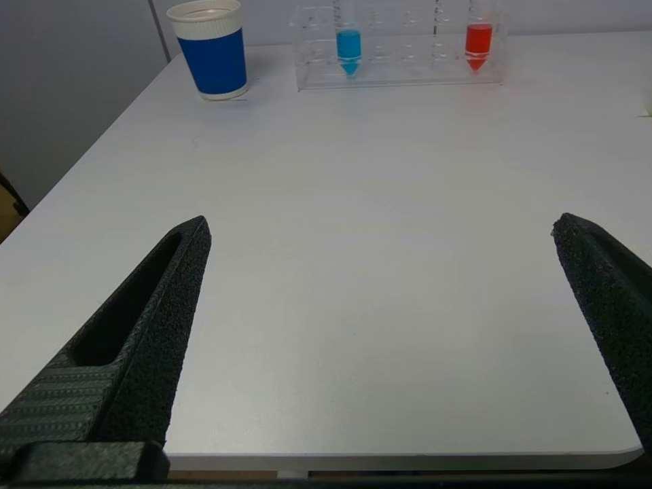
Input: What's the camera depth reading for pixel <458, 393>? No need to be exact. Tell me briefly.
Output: The distance from the camera to pixel <458, 393> is 222 millimetres.
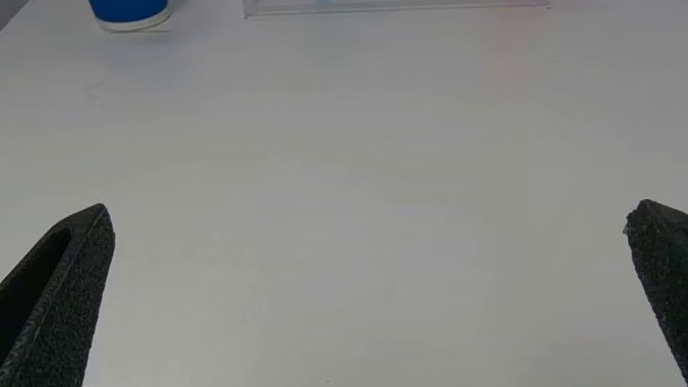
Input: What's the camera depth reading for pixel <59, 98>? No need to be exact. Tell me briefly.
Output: The distance from the camera to pixel <59, 98> is 437 millimetres.
